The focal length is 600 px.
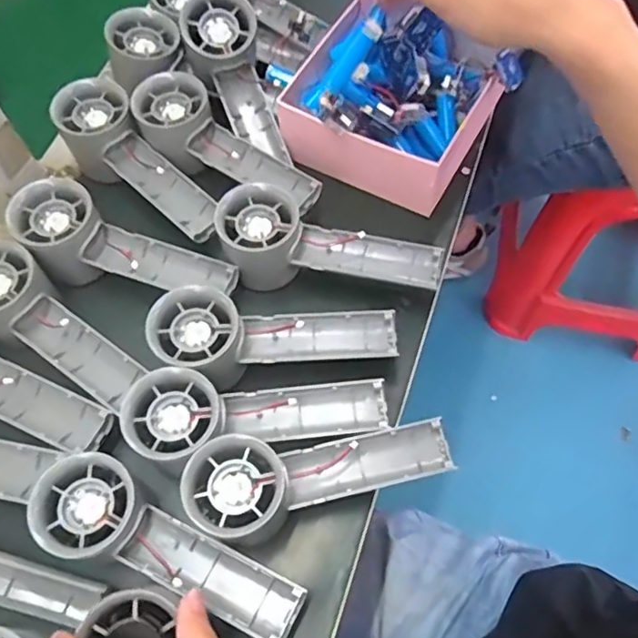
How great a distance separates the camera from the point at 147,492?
393mm

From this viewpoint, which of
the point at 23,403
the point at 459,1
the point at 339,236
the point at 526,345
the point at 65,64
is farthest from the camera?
the point at 526,345

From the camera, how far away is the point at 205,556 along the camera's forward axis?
0.348 metres

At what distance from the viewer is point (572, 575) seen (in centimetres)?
46.2

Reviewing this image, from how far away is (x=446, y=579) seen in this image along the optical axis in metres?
0.501

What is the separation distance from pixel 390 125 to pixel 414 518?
14.15 inches

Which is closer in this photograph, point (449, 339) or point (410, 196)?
point (410, 196)

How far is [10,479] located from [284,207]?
9.82 inches

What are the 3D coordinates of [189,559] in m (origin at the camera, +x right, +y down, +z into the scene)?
(-0.075, 0.141, 0.347)

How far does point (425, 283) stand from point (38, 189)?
10.85 inches

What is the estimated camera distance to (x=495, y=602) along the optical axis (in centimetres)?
49.2

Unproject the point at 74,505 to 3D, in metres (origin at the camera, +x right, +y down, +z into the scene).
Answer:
(-0.139, 0.106, 0.342)

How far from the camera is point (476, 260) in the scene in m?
1.248

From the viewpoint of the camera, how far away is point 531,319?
1.169 meters

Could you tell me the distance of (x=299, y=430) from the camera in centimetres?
38.3

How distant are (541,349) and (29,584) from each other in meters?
1.074

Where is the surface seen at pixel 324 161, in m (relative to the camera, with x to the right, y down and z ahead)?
(0.005, -0.125, 0.491)

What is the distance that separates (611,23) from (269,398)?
27.6cm

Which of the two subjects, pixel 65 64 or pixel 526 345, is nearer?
pixel 65 64

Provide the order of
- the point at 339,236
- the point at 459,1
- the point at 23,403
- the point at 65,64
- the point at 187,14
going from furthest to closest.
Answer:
the point at 65,64 → the point at 187,14 → the point at 339,236 → the point at 23,403 → the point at 459,1

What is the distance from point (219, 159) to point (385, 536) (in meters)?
0.351

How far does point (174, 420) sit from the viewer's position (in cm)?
36.6

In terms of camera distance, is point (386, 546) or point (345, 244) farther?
point (386, 546)
